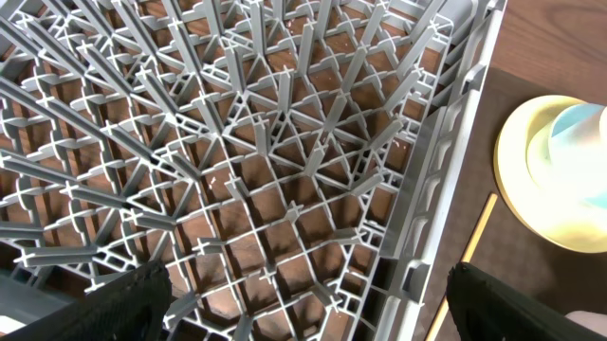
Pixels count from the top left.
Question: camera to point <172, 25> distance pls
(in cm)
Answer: 26.9 cm

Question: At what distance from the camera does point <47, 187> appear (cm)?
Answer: 29.6 cm

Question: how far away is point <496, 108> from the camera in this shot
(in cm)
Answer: 37.7 cm

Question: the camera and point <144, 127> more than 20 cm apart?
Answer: yes

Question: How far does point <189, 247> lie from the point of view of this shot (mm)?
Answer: 312 mm

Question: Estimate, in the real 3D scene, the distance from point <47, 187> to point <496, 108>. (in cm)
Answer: 50.1 cm

